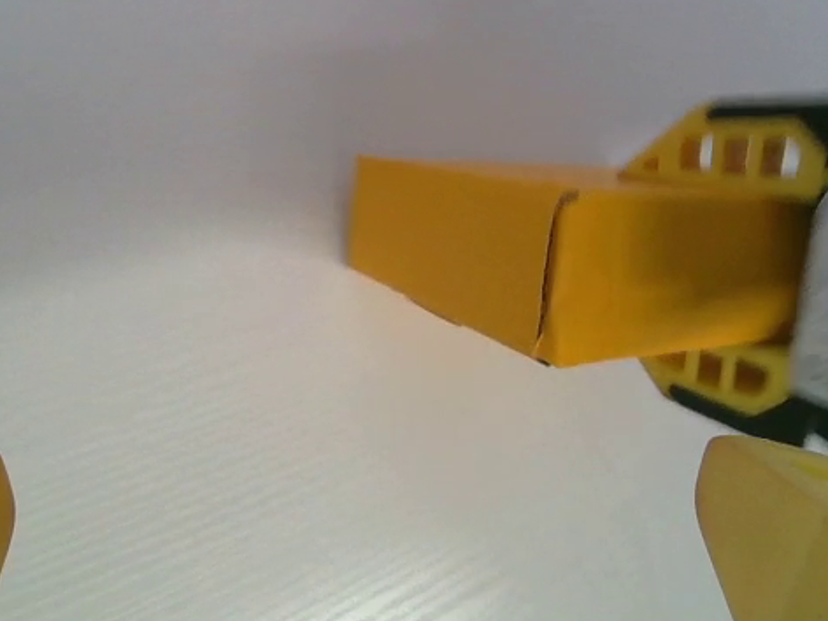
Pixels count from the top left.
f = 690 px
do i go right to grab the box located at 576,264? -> yes
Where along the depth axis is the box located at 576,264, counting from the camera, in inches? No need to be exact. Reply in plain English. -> Maybe 6 inches.
